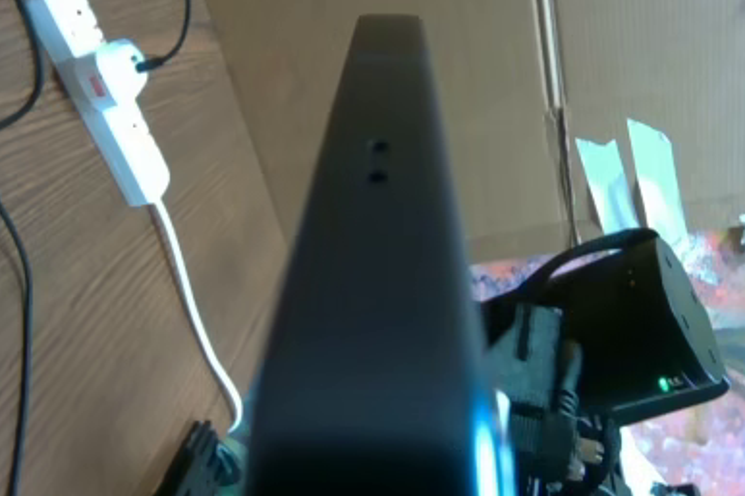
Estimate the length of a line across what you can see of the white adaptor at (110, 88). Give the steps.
Actual span ≈ 6.6 cm
Edges: (76, 107), (140, 73)
Span in the image = √((140 - 76)² + (107 - 73)²) = 72 px
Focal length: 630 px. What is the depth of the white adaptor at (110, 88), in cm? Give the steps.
Distance = focal length × actual span / span in the image = 630 × 6.6 / 72 = 57.8 cm
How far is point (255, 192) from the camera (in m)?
0.922
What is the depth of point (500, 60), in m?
0.831
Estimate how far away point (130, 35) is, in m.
0.665
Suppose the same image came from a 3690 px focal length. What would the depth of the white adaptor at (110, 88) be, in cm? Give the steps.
Distance = focal length × actual span / span in the image = 3690 × 6.6 / 72 = 338.2 cm
